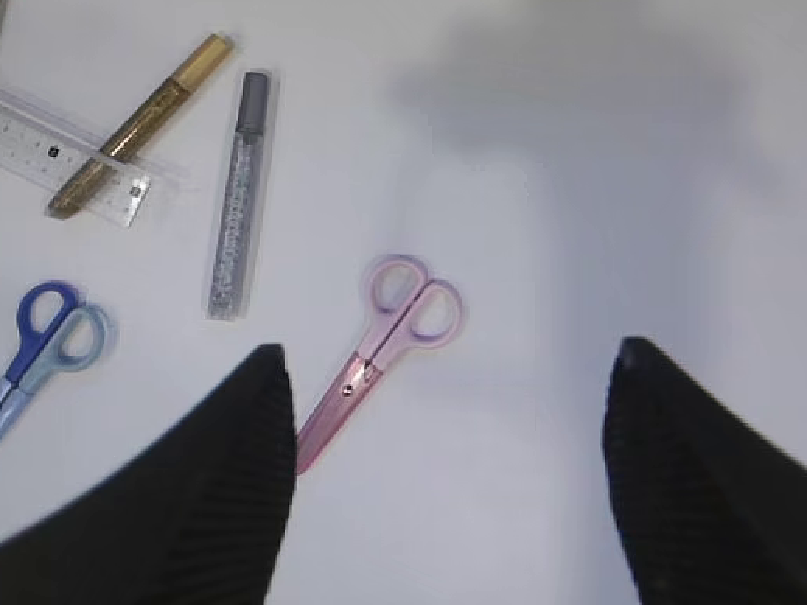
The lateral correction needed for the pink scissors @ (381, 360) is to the left.
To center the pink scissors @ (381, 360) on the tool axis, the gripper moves 1.1 inches to the left and 6.2 inches down.
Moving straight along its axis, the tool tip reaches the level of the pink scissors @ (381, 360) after 8.6 inches.
